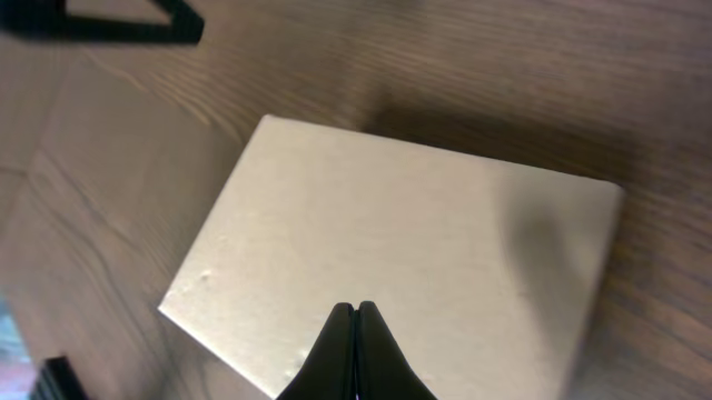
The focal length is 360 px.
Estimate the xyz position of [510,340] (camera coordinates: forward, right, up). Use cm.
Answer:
(14.5, 6.3, -5.7)

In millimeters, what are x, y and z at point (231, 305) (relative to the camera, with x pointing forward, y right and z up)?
(198, -66, -59)

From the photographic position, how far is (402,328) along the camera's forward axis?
16.1 cm

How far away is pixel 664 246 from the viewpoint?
202mm

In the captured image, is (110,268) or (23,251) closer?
(110,268)

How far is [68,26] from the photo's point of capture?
0.505 feet

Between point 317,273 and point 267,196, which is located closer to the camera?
point 317,273

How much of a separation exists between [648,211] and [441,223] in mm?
135

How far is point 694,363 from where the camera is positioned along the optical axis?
188 mm

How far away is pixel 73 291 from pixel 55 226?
13.4cm

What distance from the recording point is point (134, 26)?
0.17 meters

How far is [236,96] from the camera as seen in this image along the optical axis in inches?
15.97

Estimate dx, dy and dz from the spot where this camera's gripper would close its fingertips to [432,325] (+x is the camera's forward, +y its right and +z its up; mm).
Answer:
(62, 35, -20)

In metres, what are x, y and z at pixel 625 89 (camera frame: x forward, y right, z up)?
(0.223, 0.171, 0.068)

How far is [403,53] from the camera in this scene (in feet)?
1.01

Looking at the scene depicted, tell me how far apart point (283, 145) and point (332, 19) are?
196 millimetres

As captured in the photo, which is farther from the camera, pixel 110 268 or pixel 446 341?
pixel 110 268

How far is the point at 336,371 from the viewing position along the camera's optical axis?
0.06 meters

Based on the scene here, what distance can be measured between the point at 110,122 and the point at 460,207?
1.862 feet

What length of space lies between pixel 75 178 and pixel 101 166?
0.265 feet

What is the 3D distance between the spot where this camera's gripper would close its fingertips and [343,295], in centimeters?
8.3

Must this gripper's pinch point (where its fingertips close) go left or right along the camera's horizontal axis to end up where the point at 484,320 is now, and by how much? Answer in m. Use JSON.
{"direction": "right", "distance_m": 0.055}

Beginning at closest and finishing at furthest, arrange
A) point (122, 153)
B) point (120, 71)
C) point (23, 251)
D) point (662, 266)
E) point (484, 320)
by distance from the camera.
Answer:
point (484, 320)
point (662, 266)
point (122, 153)
point (120, 71)
point (23, 251)

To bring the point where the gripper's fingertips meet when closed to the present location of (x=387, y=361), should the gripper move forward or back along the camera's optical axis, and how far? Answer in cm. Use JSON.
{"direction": "back", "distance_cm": 2.9}

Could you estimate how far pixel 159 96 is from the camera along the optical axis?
1.583ft

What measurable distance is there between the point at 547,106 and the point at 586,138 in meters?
0.03

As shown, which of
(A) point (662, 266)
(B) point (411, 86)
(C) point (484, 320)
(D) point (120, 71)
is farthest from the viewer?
(D) point (120, 71)
